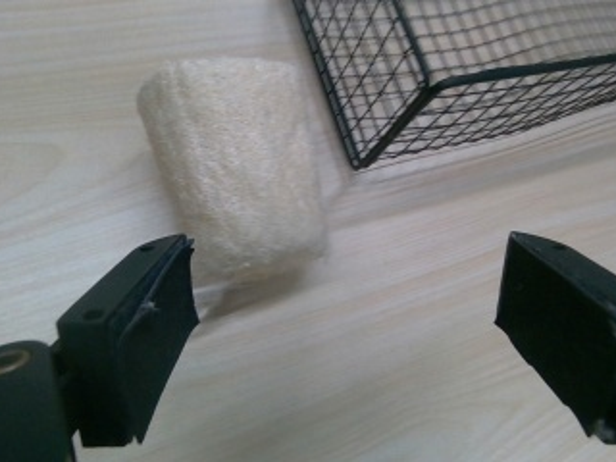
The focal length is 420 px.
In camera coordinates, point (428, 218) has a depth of 225 mm.
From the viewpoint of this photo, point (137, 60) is 208 mm away.
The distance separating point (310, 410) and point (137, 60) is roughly 188 mm.
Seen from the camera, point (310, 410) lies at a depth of 184 mm.
